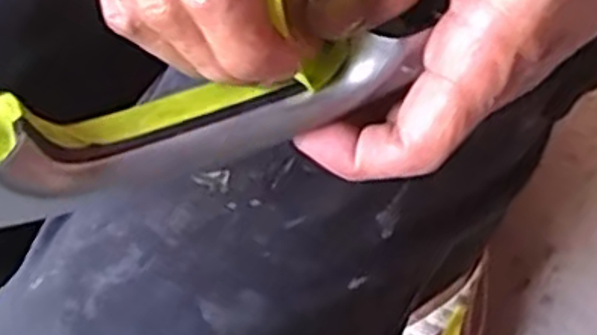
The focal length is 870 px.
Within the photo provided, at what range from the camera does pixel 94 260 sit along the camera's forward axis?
0.306 metres

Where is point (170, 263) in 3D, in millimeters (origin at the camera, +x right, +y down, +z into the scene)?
(-45, 33, 302)

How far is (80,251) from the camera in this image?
0.310 m

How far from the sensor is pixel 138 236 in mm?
306

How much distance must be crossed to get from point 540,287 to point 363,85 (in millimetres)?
486

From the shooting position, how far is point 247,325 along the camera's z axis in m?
0.306

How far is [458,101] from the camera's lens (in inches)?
10.10

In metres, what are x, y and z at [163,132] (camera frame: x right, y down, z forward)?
(-0.041, -0.011, 0.261)

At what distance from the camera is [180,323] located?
0.299m

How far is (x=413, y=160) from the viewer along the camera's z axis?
0.268 metres

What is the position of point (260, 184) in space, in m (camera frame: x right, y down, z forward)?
(-0.014, 0.006, 0.307)

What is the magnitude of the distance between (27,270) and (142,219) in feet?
0.164

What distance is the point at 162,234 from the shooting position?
0.304 m

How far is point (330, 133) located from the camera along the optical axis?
0.916ft
